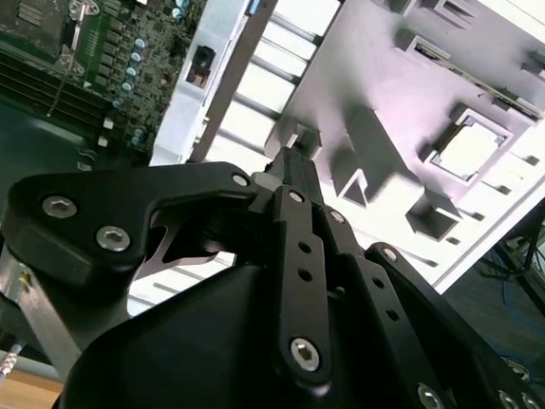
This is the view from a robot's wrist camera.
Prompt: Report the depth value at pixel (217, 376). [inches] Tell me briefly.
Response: Relative to the camera, pixel (217, 376) sits at a depth of 2.5in.

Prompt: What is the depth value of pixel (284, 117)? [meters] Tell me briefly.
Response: Pixel (284, 117) sits 0.364m from the camera.

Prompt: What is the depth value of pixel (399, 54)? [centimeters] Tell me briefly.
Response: Pixel (399, 54) sits 33.1cm from the camera.

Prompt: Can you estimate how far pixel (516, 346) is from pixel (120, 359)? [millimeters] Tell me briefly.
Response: Pixel (120, 359) and pixel (516, 346) are 2246mm apart.

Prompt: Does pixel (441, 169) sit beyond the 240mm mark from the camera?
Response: yes

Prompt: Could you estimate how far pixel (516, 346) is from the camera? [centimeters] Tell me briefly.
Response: From where the picture was taken, pixel (516, 346) is about 183.8cm away.

